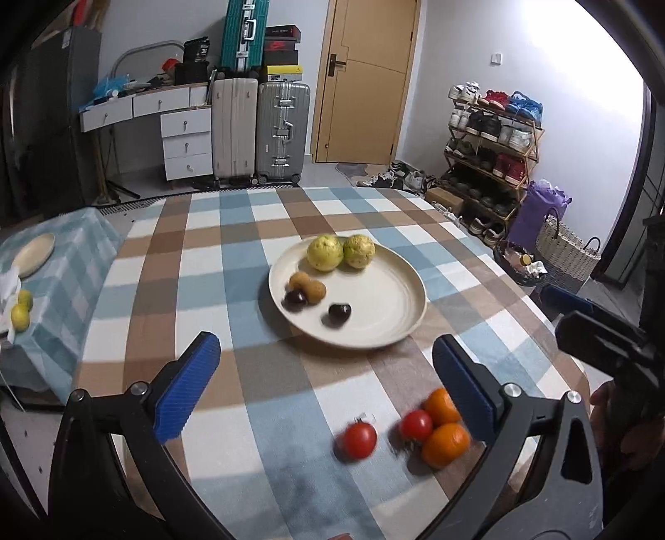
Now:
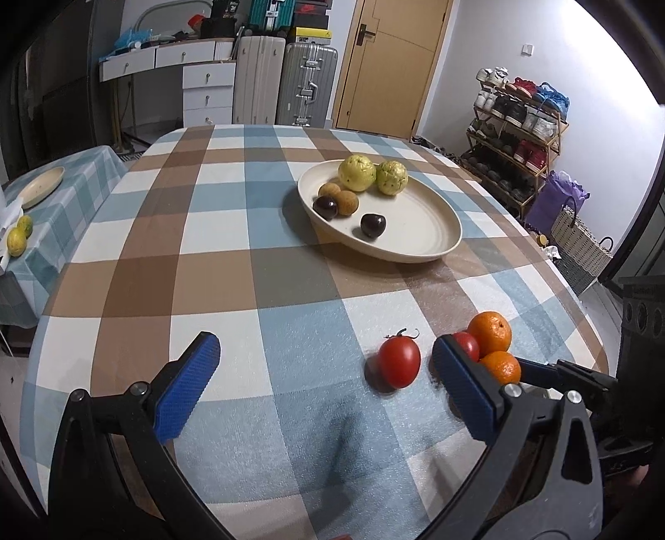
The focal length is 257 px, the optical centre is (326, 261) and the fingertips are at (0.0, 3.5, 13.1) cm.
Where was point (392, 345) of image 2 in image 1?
[353, 429]
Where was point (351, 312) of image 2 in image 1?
[322, 400]
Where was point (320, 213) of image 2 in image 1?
[290, 309]
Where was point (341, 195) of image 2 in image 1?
[309, 286]
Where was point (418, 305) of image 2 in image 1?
[382, 384]
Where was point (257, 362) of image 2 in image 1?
[248, 445]
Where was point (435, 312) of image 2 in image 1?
[398, 389]
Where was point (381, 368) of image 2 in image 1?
[345, 447]
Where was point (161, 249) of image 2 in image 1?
[159, 353]
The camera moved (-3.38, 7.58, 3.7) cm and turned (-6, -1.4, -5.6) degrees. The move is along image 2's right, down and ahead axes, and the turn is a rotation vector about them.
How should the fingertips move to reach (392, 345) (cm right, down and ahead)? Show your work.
In image 1: (353, 429)
Lens distortion: too large to triangulate
Estimated depth ~ 17.4 cm
Right of the camera ~ 4.7 cm
Down from the camera ~ 6.1 cm
Offset = (right, down, depth) - fingertips = (4.7, 6.1, 17.4) - (0.0, 3.5, 13.1) = (4.7, 2.6, 4.3) cm
Is that point where the fingertips would close? no
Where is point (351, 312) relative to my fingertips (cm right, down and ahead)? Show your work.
In image 1: (322, 400)
Lens distortion: too large to triangulate
Estimated depth ~ 22.2 cm
Right of the camera = (x - centre x) * depth / focal length = (351 - 326) * 22.2 / 257 = 2.2 cm
Down from the camera = (y - centre y) * depth / focal length = (312 - 261) * 22.2 / 257 = 4.4 cm
Offset = (right, down, depth) - fingertips = (2.2, 4.4, 22.2) - (0.0, 3.5, 13.1) = (2.2, 0.9, 9.1) cm
Is that point where the fingertips would close? no
